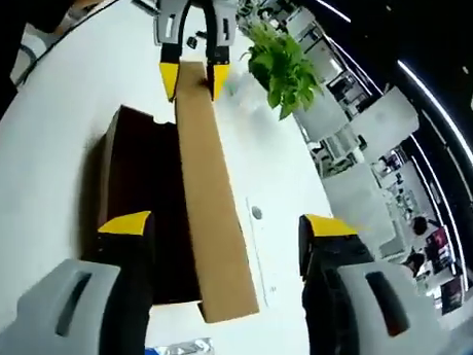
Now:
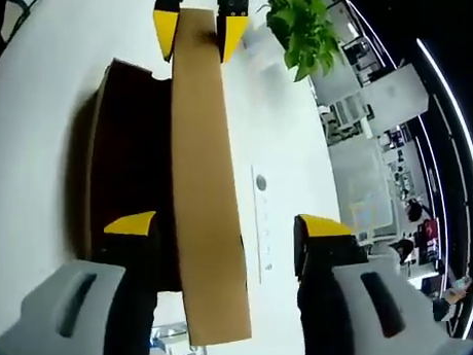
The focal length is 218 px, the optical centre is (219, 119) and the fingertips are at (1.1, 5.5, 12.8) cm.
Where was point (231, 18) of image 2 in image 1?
[217, 66]
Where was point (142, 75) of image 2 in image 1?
[145, 119]
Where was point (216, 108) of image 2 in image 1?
[213, 134]
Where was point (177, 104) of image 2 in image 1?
[182, 132]
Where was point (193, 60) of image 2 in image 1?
[192, 100]
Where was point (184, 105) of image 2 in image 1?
[188, 132]
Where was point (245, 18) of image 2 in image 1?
[227, 65]
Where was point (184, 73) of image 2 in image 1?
[186, 109]
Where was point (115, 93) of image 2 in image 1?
[124, 134]
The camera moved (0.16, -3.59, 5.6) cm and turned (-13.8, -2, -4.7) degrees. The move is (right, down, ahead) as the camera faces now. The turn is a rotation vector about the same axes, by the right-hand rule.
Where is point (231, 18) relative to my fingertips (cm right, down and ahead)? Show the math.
Match in image 1: (217, 66)
Lens distortion: too large to triangulate
Depth ≈ 17.7 cm
Right of the camera ≈ 1.1 cm
Down from the camera ≈ -8.9 cm
Offset = (right, down, depth) − fingertips = (1.1, -8.9, 17.7) − (1.1, 5.5, 12.8) = (0.0, -14.4, 4.9) cm
Between the fingers? no
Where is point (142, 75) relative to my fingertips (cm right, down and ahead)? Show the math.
Match in image 1: (145, 119)
Lens distortion: too large to triangulate
Depth ≈ 28.7 cm
Right of the camera ≈ -10.8 cm
Down from the camera ≈ -6.1 cm
Offset = (right, down, depth) − fingertips = (-10.8, -6.1, 28.7) − (1.1, 5.5, 12.8) = (-11.9, -11.6, 15.9) cm
Between the fingers? no
